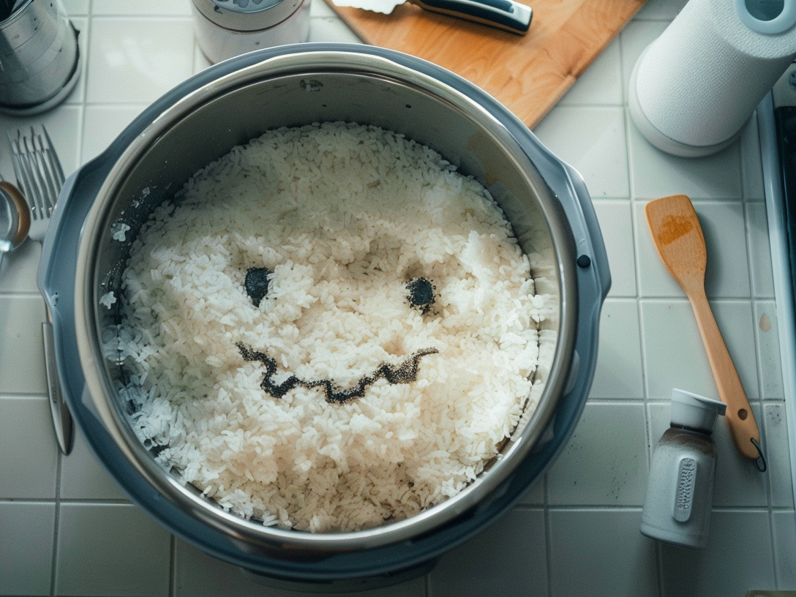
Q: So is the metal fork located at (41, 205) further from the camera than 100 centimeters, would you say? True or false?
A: False.
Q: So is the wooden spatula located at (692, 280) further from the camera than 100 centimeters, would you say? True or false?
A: False.
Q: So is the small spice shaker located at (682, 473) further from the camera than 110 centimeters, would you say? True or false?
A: False.
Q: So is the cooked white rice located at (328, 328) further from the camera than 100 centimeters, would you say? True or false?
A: False.
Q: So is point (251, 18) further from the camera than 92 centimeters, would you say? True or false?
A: False.
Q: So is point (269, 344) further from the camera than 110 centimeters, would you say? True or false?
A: False.
